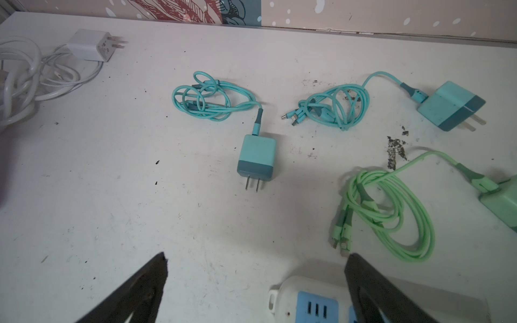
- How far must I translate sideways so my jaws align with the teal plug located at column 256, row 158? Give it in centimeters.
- left by 0.2 cm
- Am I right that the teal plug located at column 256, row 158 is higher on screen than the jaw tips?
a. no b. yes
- b.
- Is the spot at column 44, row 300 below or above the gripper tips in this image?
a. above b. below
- b.
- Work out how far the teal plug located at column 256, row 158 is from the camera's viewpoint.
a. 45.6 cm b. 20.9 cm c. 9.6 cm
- b.
